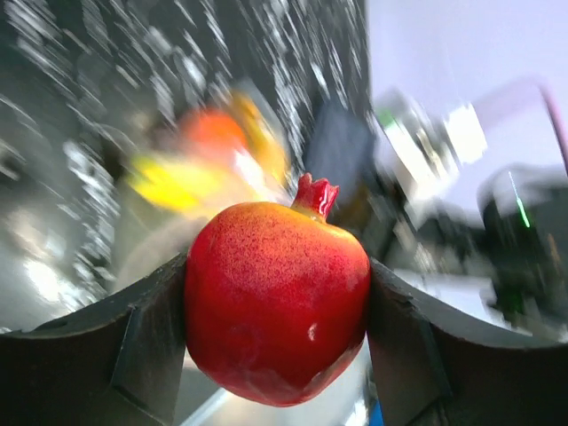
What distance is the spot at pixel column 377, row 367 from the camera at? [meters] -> 0.121m
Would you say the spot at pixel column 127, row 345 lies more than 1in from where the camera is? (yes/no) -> Yes
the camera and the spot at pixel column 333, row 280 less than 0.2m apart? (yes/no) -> Yes
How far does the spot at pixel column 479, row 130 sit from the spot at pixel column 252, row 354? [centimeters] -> 18.7cm
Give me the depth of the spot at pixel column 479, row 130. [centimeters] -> 20.5cm
